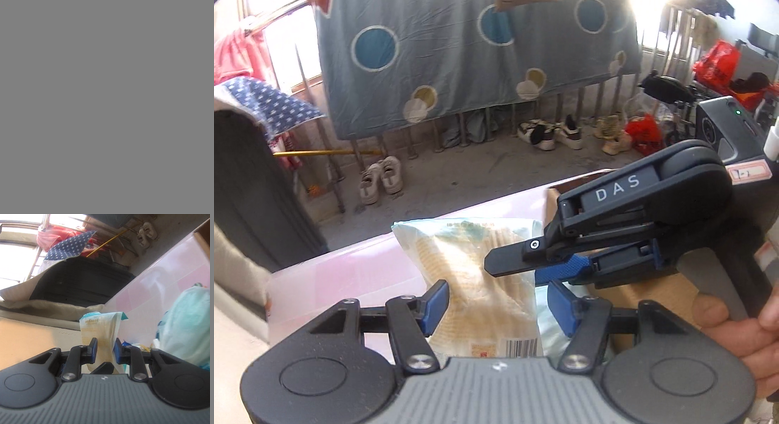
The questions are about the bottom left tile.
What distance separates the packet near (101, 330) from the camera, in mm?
135 mm
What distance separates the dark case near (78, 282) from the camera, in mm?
684 mm
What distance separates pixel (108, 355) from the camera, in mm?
127 mm
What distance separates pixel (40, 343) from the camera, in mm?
455 mm
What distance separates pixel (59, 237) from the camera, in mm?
1036 mm
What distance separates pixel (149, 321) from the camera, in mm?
350 mm
